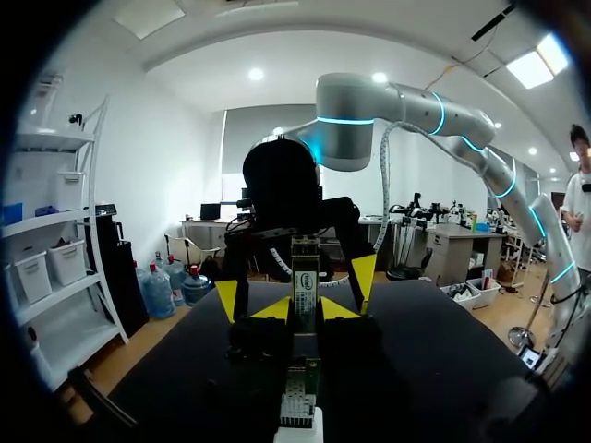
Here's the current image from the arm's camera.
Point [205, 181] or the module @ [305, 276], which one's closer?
That would be the module @ [305, 276].
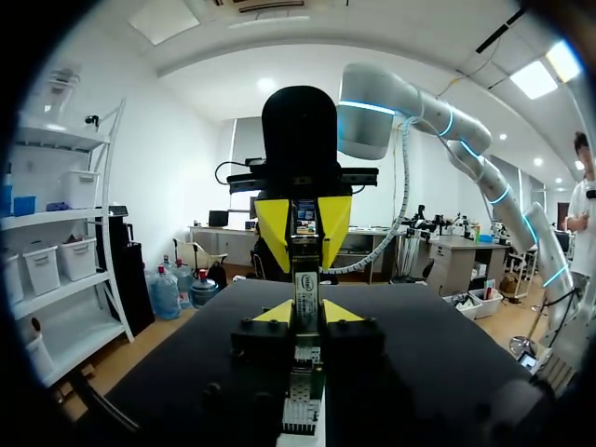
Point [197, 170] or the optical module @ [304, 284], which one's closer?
That would be the optical module @ [304, 284].
